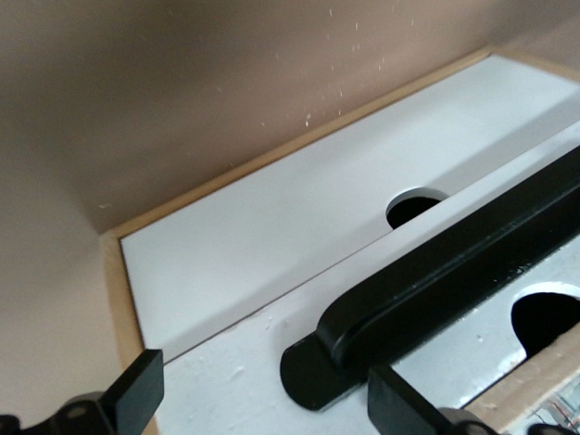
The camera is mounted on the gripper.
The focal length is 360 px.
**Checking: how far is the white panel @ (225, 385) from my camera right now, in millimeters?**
163 millimeters

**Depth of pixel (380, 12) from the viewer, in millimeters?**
244 millimeters

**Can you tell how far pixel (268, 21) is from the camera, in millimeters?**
211 millimeters

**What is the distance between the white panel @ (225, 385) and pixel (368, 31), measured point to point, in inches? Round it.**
9 inches

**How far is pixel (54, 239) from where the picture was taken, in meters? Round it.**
0.23 meters

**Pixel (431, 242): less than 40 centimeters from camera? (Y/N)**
Y

